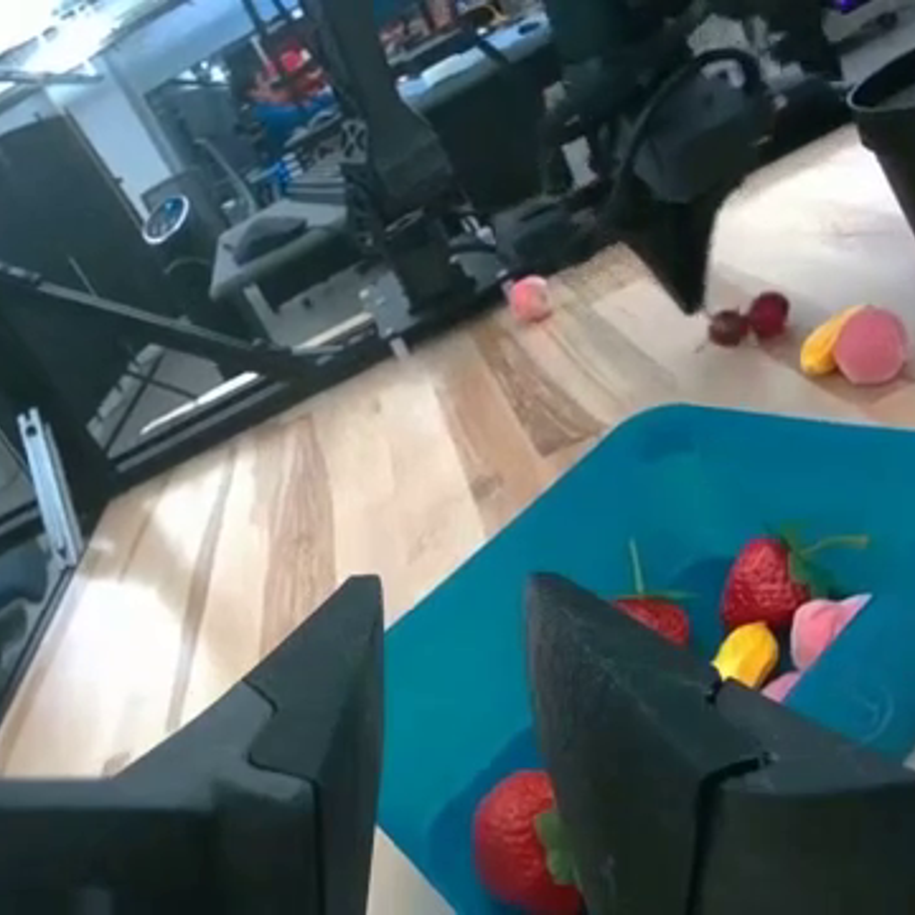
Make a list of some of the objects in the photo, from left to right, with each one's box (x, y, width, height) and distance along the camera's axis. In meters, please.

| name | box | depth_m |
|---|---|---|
| red strawberry | [473, 770, 109, 145] | 0.229 |
| red strawberry | [722, 536, 145, 94] | 0.275 |
| red strawberry | [747, 292, 43, 49] | 0.454 |
| yellow toy fruit | [801, 305, 63, 71] | 0.397 |
| pink toy peach | [834, 305, 73, 81] | 0.373 |

